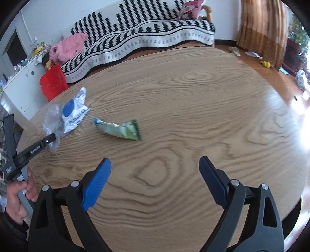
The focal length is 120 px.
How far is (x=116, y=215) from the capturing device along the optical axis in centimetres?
11.5

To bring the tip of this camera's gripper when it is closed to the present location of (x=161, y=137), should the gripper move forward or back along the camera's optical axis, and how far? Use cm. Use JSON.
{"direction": "forward", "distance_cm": 4.0}

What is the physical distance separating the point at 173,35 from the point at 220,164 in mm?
932

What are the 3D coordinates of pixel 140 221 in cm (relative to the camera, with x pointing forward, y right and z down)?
(10.7, -1.8, 11.2)

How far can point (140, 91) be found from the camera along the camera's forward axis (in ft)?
0.796

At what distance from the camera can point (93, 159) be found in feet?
0.560

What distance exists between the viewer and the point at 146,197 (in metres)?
0.125

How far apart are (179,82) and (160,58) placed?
0.490 feet

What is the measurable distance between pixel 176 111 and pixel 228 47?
194.1 centimetres

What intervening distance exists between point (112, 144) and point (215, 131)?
0.157 m

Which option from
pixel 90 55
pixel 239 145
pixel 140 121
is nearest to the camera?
pixel 239 145

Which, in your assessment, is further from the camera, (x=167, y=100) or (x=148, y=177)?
(x=167, y=100)

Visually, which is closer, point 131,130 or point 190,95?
point 131,130

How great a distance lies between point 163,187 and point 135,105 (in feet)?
0.505

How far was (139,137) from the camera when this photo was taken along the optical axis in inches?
6.80

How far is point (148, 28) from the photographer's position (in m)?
0.682

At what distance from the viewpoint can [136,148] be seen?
0.167 metres

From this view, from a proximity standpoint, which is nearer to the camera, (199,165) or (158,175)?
(199,165)

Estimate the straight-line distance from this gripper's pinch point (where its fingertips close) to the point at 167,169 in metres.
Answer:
0.024

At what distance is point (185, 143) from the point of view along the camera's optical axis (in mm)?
154

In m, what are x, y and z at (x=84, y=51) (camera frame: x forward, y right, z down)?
(0.773, -0.645, -0.688)

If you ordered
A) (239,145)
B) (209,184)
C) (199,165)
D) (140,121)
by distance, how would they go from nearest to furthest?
(209,184) → (199,165) → (239,145) → (140,121)

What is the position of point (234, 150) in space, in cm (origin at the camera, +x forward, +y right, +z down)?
(13.1, 10.4, 3.1)

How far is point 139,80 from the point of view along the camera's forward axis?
268 millimetres

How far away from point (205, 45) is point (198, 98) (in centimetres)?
91.6

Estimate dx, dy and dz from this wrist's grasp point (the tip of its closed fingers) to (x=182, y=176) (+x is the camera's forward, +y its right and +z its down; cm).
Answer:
(0.2, 3.1, 2.2)

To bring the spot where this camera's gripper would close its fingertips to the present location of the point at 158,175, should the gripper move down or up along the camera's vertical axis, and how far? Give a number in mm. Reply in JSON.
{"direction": "down", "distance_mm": 24}
